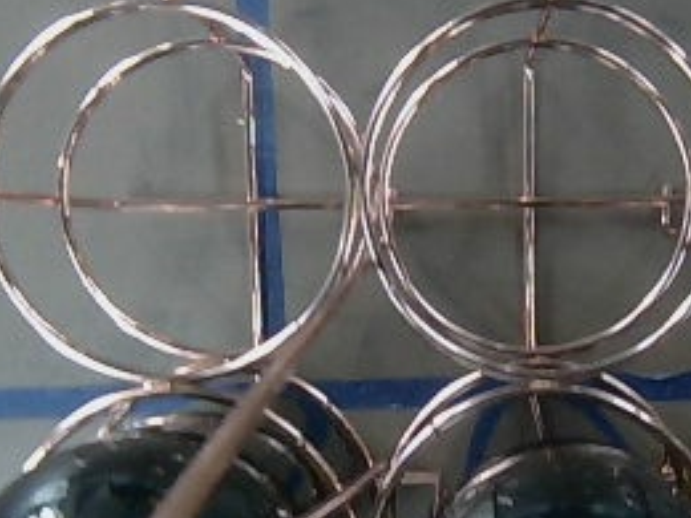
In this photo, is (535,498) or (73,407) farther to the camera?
(73,407)

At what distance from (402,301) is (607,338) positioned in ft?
0.217

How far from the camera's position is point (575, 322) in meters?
0.389

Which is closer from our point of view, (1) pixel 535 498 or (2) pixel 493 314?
(1) pixel 535 498

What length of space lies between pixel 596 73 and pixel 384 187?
2.98 inches

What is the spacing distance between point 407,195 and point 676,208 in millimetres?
85

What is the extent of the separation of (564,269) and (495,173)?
0.037 meters

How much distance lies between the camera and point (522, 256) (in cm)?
39.1

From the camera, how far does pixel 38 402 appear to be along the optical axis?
1.361 ft

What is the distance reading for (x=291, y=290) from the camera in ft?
1.320

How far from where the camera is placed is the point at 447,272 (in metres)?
0.395

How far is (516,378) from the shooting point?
0.384m

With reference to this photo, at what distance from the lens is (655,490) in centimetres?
24.3

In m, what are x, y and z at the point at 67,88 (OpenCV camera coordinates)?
(-0.086, -0.052, 0.410)

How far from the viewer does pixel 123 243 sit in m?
0.409

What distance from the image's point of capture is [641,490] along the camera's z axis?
0.241m

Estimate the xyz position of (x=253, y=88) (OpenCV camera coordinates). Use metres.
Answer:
(-0.028, -0.053, 0.401)

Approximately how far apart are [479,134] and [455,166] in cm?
1.2

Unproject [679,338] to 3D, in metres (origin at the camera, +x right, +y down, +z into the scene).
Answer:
(0.107, 0.025, 0.387)

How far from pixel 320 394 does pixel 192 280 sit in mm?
56
